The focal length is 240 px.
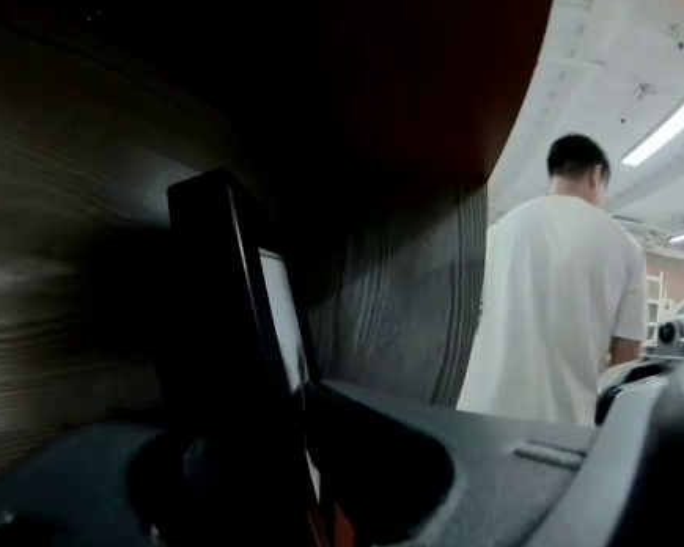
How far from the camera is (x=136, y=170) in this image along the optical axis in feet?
0.201

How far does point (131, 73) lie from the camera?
0.050m

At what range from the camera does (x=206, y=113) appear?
8.9cm

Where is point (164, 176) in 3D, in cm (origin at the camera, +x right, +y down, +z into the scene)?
(-6.9, -3.9, 7.3)

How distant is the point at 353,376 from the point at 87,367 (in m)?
0.160

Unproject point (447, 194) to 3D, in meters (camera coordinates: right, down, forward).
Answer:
(0.074, -0.054, 0.158)

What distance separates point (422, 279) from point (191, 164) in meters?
0.151

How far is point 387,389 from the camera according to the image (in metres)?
0.164

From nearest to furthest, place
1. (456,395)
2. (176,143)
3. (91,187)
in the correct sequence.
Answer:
(91,187), (176,143), (456,395)

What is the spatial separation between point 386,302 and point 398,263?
29 millimetres

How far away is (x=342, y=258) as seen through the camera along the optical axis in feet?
0.588

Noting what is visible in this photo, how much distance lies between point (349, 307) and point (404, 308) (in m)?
0.039

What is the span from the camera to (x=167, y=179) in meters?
0.075

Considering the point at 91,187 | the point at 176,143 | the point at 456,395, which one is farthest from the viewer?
the point at 456,395

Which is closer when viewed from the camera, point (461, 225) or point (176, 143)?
point (176, 143)

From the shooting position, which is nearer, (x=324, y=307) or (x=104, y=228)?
(x=104, y=228)

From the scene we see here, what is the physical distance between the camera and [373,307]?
171mm

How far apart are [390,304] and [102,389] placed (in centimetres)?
16.4

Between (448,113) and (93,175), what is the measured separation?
13.7cm

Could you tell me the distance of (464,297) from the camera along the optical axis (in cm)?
15.2

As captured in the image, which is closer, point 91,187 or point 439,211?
point 91,187

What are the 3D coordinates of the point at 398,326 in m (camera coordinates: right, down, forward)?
(0.040, 0.036, 0.165)

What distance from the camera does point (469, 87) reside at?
0.071 metres
